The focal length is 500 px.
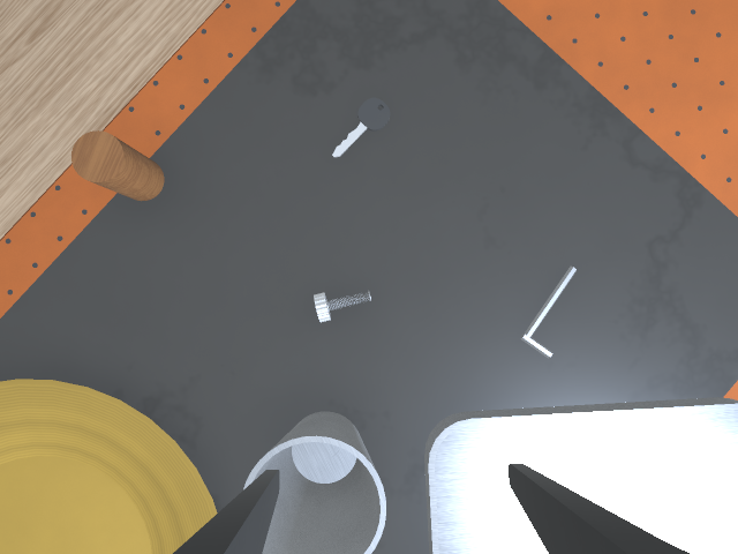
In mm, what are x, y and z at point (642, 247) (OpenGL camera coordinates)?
(194, 21, -358)

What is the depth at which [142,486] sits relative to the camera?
1.102 feet

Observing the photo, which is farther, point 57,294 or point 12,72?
point 12,72

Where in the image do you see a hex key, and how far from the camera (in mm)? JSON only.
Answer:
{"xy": [544, 312], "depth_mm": 350}

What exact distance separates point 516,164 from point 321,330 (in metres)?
0.180

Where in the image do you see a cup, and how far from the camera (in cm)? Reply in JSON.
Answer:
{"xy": [323, 489], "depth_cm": 33.5}

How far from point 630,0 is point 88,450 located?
49.1 cm

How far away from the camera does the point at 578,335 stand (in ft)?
1.164

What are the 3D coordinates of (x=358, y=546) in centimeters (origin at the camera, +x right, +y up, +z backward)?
(-0.6, -13.9, -26.1)

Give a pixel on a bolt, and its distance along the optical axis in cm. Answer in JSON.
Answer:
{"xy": [336, 304], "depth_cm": 33.9}

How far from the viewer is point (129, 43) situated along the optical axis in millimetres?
1271

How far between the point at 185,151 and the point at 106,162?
6.9 centimetres

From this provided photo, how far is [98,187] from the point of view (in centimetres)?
35.1

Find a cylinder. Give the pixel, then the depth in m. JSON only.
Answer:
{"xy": [117, 166], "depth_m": 0.288}

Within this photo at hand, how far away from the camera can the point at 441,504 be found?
13.63 inches

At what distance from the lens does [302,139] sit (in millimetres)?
353

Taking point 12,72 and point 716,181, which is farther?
point 12,72

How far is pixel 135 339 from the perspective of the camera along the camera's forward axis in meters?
0.346

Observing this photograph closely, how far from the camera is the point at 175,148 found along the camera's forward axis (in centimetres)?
35.0

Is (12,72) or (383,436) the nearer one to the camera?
(383,436)

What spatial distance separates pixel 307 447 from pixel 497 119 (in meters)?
0.264
